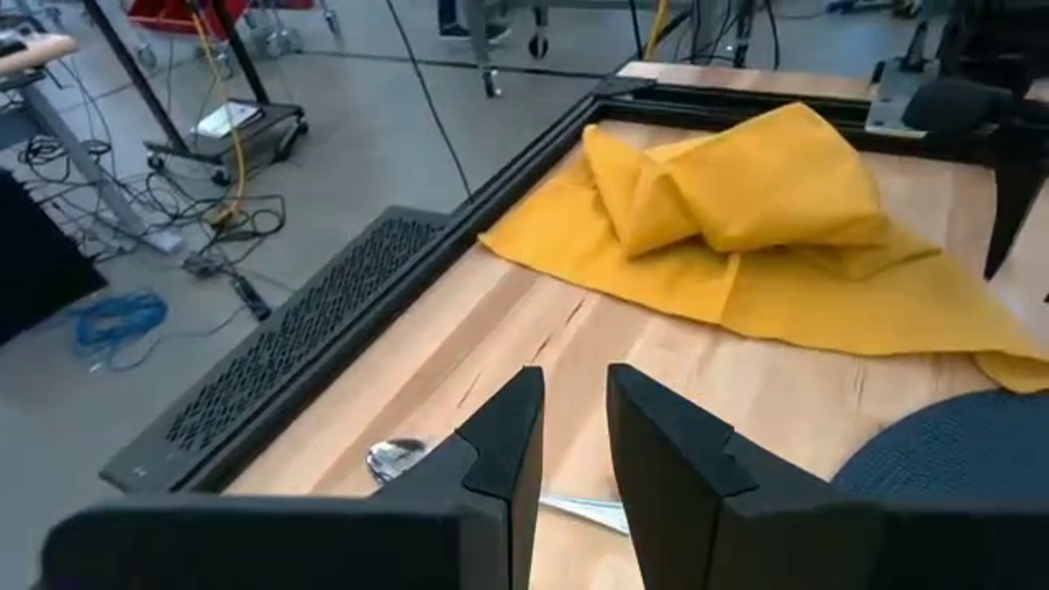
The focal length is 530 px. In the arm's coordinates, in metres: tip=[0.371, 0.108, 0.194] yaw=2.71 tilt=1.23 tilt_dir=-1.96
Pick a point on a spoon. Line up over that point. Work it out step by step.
Spoon: pixel (395, 453)
Where the gripper would land: below the image
Offset right in the image ≈ -0.115 m
Offset up in the image ≈ 0.116 m
Image right, in the arm's axes = (cos(yaw), sin(yaw)) = (cos(2.71), sin(2.71)) = (-0.908, 0.418)
Image up, in the arm's axes = (-sin(yaw), cos(yaw)) = (-0.418, -0.908)
Move = offset right × image right + offset up × image up = -0.115 × (-0.908, 0.418) + 0.116 × (-0.418, -0.908) = (0.056, -0.153) m
New position = tip + move = (0.371, 0.108) + (0.056, -0.153) = (0.427, -0.045) m
Distance to move = √(0.056² + (-0.153)²) = 0.163 m
Already lined up (within 0.02 m)? 0.163 ≥ 0.02, so no
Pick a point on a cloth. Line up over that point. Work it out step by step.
Cloth: pixel (726, 228)
Where the gripper would land: below the image
Offset right in the image ≈ 0.121 m
Offset up in the image ≈ 0.269 m
Image right, in the arm's axes = (cos(yaw), sin(yaw)) = (cos(2.71), sin(2.71)) = (-0.908, 0.418)
Image up, in the arm's axes = (-sin(yaw), cos(yaw)) = (-0.418, -0.908)
Move = offset right × image right + offset up × image up = 0.121 × (-0.908, 0.418) + 0.269 × (-0.418, -0.908) = (-0.222, -0.194) m
New position = tip + move = (0.371, 0.108) + (-0.222, -0.194) = (0.149, -0.086) m
Distance to move = √((-0.222)² + (-0.194)²) = 0.295 m
Already lined up (within 0.02 m)? 0.295 ≥ 0.02, so no
